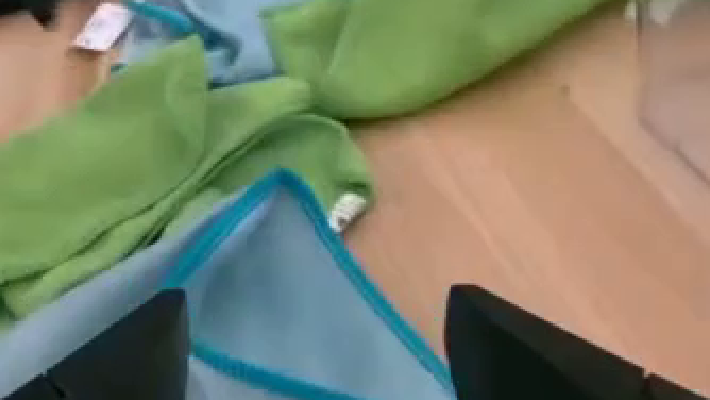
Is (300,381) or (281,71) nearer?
(300,381)

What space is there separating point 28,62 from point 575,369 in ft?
1.54

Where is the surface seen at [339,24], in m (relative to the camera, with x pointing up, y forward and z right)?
(0.092, 0.363, -0.010)

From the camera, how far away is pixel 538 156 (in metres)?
0.31

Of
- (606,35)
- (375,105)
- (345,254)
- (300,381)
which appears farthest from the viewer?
(606,35)

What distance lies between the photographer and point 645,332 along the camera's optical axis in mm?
238

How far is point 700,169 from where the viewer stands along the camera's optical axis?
28.8cm

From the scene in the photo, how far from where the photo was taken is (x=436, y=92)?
33.9 cm

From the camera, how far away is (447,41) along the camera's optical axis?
0.34m

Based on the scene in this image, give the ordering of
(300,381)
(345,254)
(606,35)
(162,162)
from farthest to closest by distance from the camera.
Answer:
(606,35)
(162,162)
(345,254)
(300,381)

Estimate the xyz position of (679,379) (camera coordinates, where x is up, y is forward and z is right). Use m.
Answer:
(-0.055, 0.225, 0.097)

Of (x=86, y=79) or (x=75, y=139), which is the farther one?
(x=86, y=79)

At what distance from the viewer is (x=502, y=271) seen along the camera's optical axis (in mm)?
264

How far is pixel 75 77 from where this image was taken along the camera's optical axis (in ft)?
1.41

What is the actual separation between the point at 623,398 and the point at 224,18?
1.238 feet

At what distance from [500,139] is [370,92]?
0.06m

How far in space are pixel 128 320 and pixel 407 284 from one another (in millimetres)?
186

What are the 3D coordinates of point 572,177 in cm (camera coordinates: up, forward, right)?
(0.9, 29.6, 8.7)

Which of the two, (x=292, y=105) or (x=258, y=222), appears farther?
(x=292, y=105)

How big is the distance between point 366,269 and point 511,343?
0.19 metres

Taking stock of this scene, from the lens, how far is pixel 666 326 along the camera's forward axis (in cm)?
23.9

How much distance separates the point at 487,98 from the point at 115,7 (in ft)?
0.93

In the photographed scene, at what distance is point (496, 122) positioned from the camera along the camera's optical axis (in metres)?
0.33
